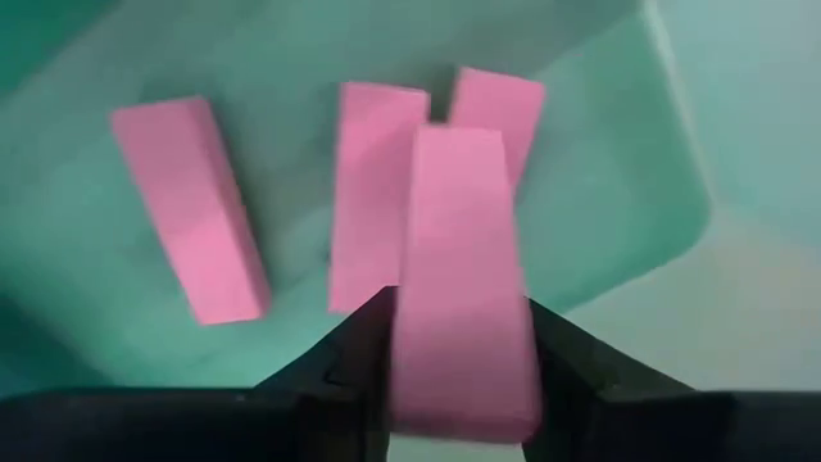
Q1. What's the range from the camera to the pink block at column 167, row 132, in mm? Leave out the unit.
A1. 114

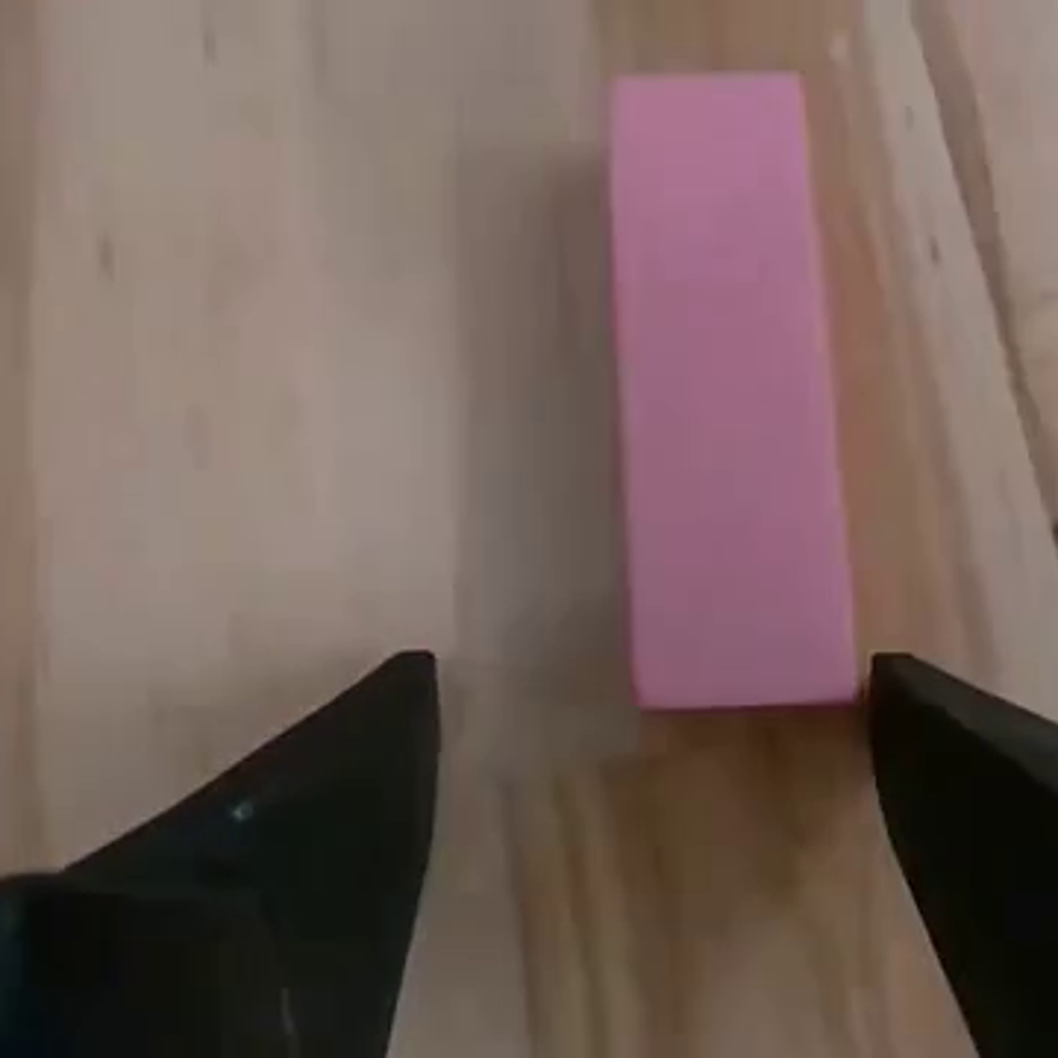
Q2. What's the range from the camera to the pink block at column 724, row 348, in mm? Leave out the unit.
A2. 103

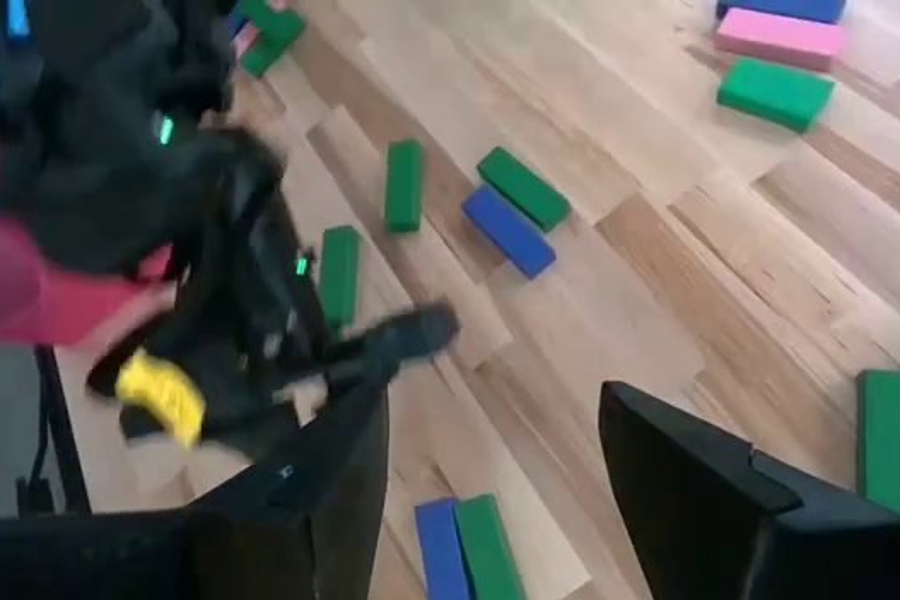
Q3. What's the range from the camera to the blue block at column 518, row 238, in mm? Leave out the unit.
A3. 379

